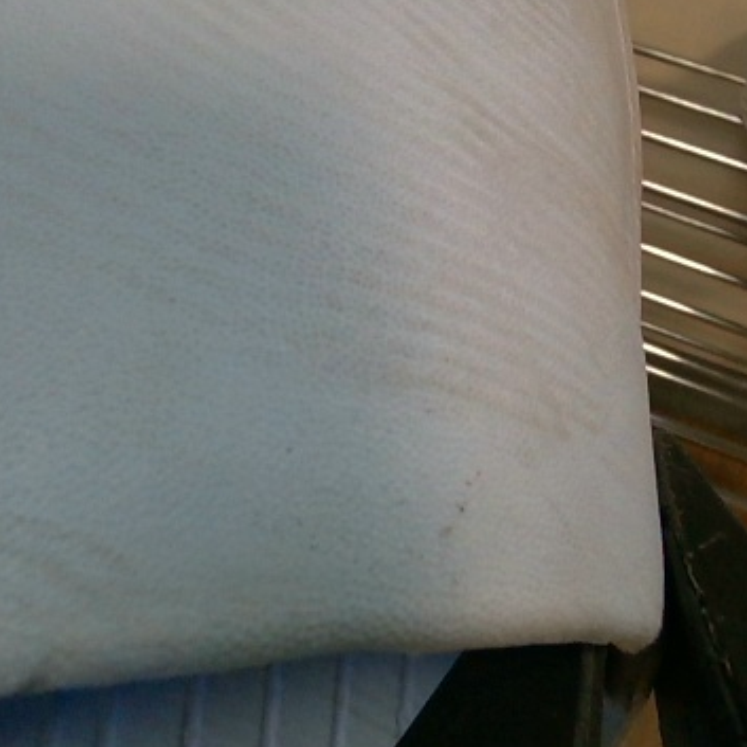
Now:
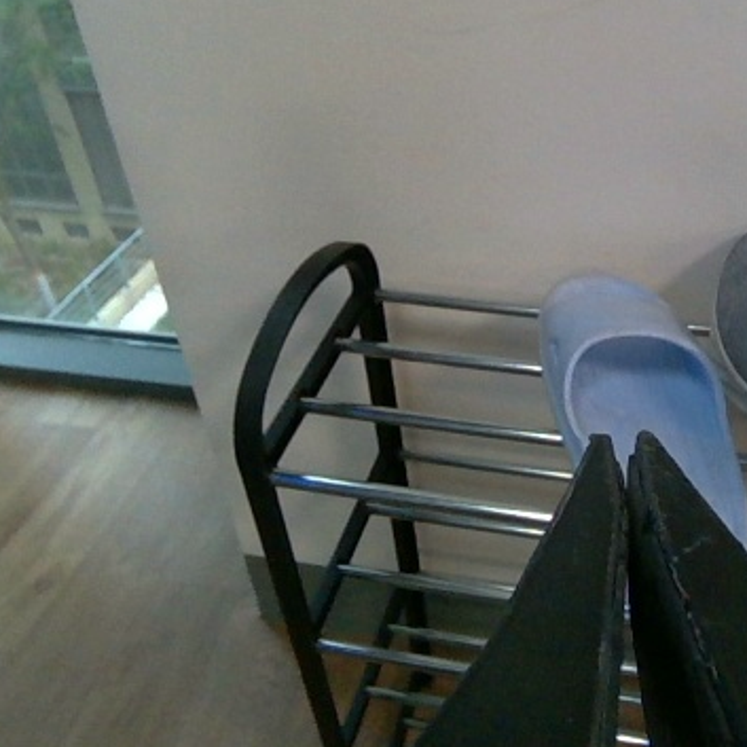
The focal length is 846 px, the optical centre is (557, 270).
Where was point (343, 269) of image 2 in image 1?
hidden
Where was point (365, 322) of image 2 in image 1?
hidden
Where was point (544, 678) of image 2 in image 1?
on the gripper
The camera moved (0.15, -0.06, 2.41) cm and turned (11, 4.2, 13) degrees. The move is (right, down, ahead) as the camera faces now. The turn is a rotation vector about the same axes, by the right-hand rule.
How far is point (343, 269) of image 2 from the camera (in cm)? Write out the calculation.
In image 1: hidden, so can't triangulate
Estimated depth ≈ 56.0 cm
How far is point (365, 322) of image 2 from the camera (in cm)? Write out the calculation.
In image 1: hidden, so can't triangulate
Estimated depth ≈ 56.2 cm
